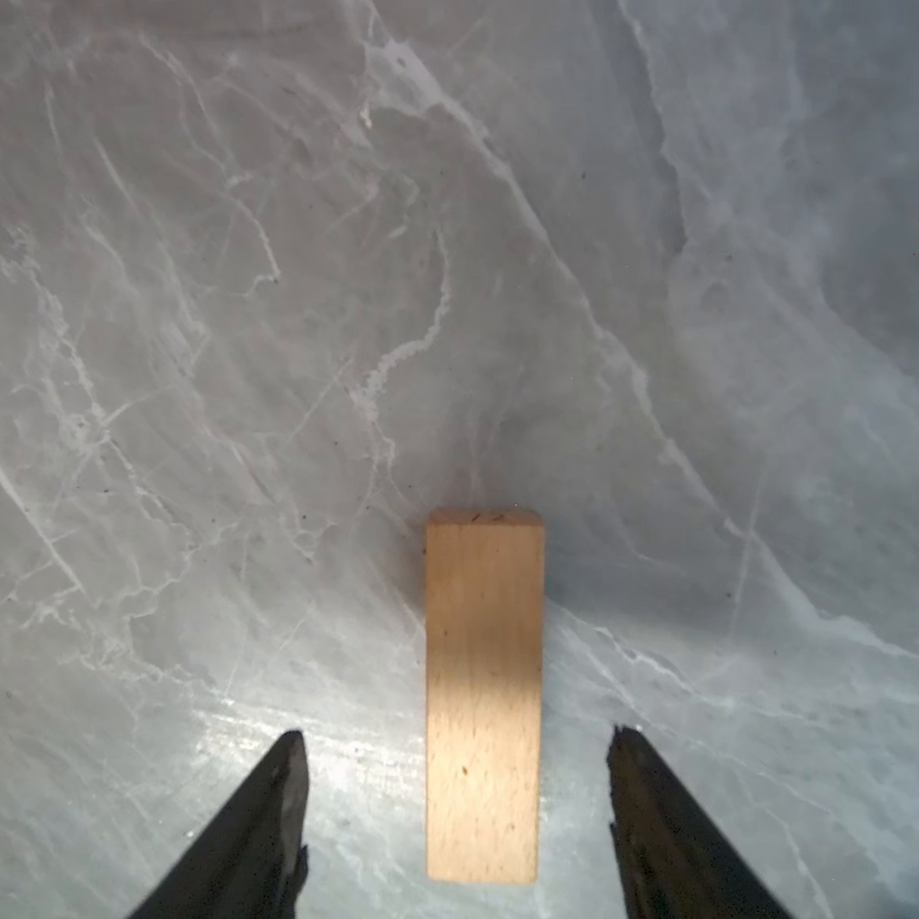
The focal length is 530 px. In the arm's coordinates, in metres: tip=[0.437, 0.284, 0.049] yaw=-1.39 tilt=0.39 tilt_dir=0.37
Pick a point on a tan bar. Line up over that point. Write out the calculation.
Tan bar: pixel (483, 693)
Where the gripper would land: (461, 700)
Gap right in the image ≈ 0.004 m
Gap up in the image ≈ 0.001 m
Image right, in the arm's axes = (cos(yaw), sin(yaw)) = (cos(-1.39), sin(-1.39)) = (0.180, -0.984)
Image up, in the arm's axes = (-sin(yaw), cos(yaw)) = (0.984, 0.180)
Move = gap right × image right + gap up × image up = 0.004 × (0.180, -0.984) + 0.001 × (0.984, 0.180) = (0.002, -0.004) m
Target = tip + move = (0.437, 0.284) + (0.002, -0.004) = (0.439, 0.280) m
Length of the move = √(0.002² + (-0.004)²) = 0.004 m
Lined up to begin with (within 0.02 m)? 0.004 < 0.02, so yes
